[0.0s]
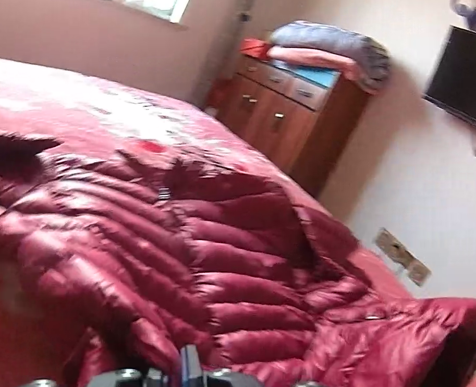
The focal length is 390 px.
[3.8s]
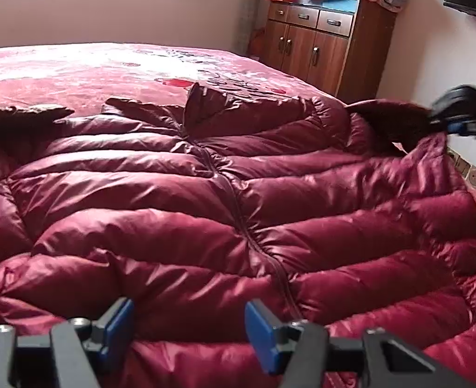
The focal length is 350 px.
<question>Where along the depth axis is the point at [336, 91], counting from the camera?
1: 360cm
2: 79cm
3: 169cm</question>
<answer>3</answer>
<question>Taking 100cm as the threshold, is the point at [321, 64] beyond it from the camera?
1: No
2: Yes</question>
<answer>2</answer>
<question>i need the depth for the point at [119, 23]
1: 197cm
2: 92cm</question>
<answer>1</answer>
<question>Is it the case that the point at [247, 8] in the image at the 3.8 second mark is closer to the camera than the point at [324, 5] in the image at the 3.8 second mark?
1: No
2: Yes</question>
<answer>1</answer>
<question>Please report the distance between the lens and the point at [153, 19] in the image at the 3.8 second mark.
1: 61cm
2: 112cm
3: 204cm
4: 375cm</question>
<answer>3</answer>
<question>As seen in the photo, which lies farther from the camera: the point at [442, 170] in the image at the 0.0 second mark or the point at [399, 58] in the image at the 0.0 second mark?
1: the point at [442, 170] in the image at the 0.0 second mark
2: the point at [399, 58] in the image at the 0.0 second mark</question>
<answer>2</answer>
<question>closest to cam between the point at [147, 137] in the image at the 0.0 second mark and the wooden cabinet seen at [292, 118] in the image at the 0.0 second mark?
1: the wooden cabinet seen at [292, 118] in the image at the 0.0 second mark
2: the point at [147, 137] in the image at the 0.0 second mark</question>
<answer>2</answer>
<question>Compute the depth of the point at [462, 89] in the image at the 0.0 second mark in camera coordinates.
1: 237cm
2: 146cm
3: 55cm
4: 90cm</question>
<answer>2</answer>
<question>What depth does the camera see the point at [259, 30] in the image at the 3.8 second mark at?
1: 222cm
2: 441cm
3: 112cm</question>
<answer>1</answer>
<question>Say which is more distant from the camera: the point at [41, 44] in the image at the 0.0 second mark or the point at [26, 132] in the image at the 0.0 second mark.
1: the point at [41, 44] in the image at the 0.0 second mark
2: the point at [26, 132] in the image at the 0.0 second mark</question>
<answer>1</answer>
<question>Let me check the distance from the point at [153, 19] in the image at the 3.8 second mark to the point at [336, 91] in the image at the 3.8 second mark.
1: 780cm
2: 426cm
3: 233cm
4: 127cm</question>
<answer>4</answer>
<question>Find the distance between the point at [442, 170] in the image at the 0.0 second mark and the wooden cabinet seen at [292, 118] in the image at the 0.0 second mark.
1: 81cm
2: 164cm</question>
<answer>1</answer>
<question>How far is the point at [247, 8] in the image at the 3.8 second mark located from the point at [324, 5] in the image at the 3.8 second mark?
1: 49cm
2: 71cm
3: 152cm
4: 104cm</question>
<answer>2</answer>
